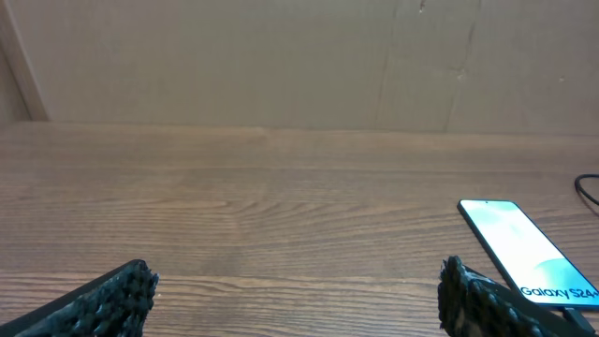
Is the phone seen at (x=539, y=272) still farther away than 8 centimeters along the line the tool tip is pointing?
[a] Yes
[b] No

a

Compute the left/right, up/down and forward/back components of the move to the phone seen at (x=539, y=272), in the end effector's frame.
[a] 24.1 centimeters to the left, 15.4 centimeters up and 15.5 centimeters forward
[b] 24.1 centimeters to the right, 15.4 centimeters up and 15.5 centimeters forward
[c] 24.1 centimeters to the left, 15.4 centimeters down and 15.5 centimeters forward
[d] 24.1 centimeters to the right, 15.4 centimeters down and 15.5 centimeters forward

d

